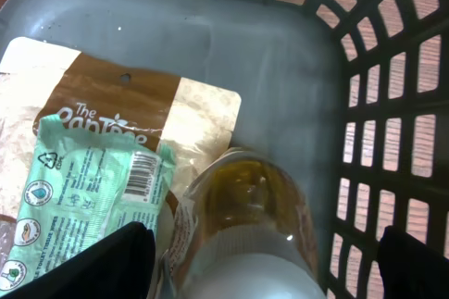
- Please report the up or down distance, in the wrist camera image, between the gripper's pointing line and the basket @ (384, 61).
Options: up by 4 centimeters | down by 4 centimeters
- up by 4 centimeters
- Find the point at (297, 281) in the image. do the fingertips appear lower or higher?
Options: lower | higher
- higher
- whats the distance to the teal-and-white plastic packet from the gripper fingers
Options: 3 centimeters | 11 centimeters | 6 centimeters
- 11 centimeters
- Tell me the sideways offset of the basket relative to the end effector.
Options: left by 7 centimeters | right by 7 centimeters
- right by 7 centimeters
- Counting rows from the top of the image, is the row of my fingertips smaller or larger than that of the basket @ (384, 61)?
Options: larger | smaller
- larger
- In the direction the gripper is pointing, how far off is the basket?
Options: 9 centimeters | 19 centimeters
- 9 centimeters
